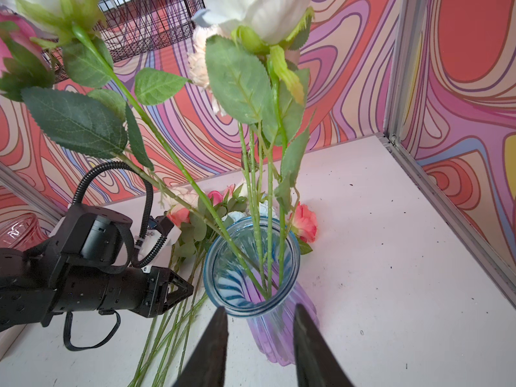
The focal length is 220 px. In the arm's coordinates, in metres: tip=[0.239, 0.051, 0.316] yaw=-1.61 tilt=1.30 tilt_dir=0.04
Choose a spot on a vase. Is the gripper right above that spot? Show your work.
Vase: at (233, 293)
Going straight down, the gripper lands: below the image
Gap right in the image ≈ -0.053 m
Gap up in the image ≈ 0.062 m
Image right, in the arm's axes = (cos(yaw), sin(yaw)) = (cos(-1.61), sin(-1.61)) = (-0.039, -0.999)
Image up, in the arm's axes = (-sin(yaw), cos(yaw)) = (0.999, -0.039)
Move = gap right × image right + gap up × image up = -0.053 × (-0.039, -0.999) + 0.062 × (0.999, -0.039) = (0.064, 0.051) m
New position = tip + move = (0.239, 0.051) + (0.064, 0.051) = (0.303, 0.102) m
Distance to move = √(0.064² + 0.051²) = 0.082 m
Lined up (within 0.02 m)? 0.082 ≥ 0.02, so no
